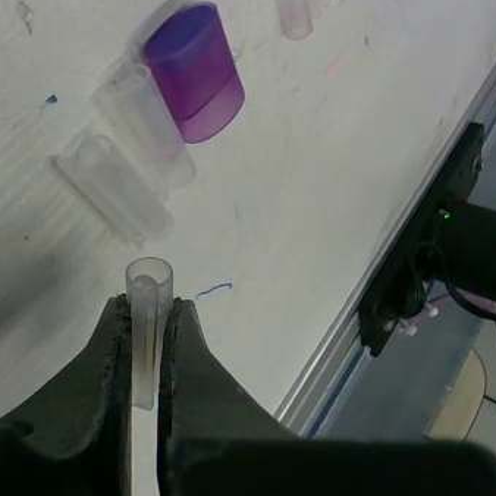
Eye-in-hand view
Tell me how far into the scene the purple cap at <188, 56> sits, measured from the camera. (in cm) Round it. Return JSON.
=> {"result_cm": 15}
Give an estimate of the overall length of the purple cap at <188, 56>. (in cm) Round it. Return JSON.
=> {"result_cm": 3}
